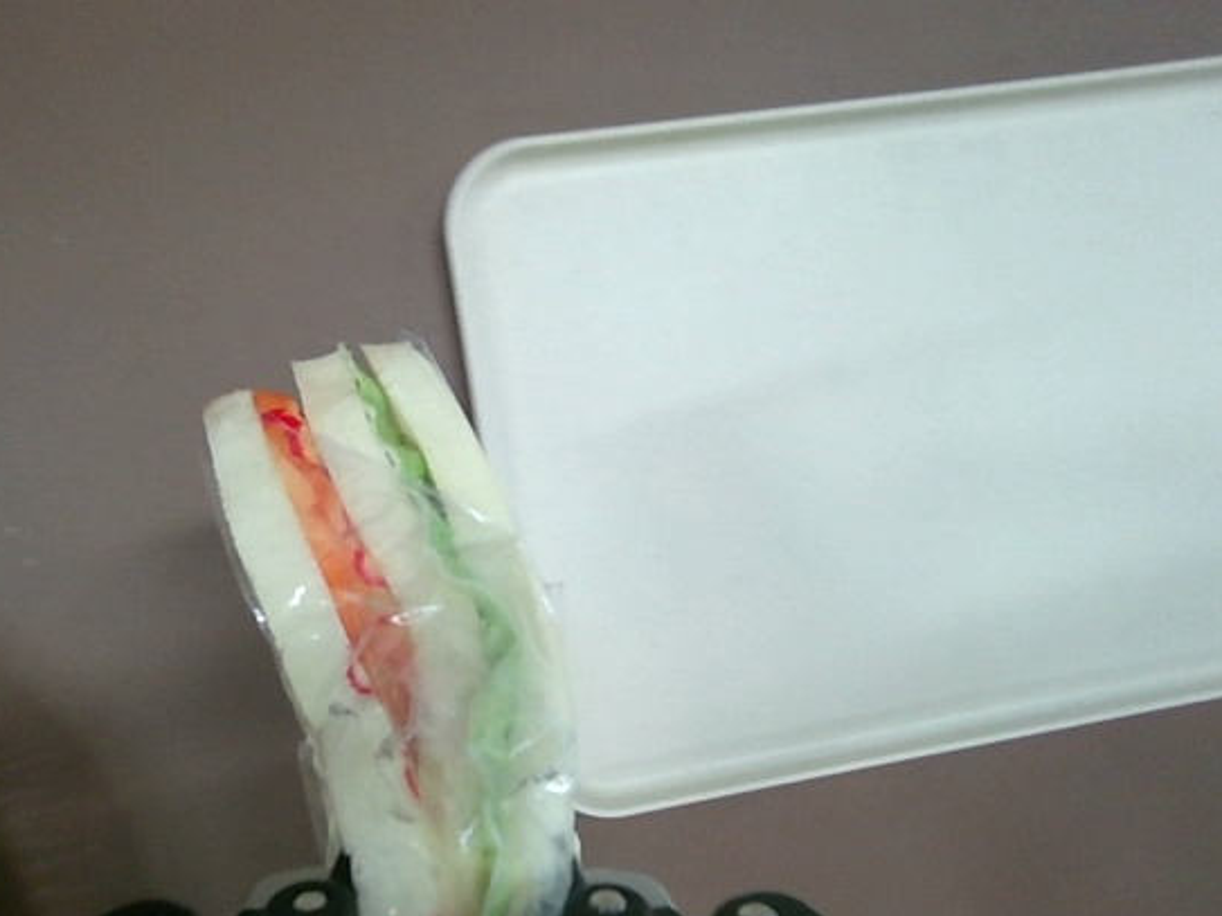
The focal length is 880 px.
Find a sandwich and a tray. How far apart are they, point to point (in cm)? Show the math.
Sandwich: pixel (397, 638), depth ≈ 14.8 cm
Tray: pixel (887, 430), depth ≈ 36.0 cm
Gap in the image plane ≈ 18.2 cm
Depth gap = 36.0 - 14.8 = 21.2 cm
Straight-line distance = sqrt(gap in the image plane^2 + depth gap^2) = sqrt(18.2^2 + 21.2^2) = 27.9 cm
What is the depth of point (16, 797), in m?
0.336
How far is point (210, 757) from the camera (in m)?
0.344
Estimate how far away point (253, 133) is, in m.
0.328
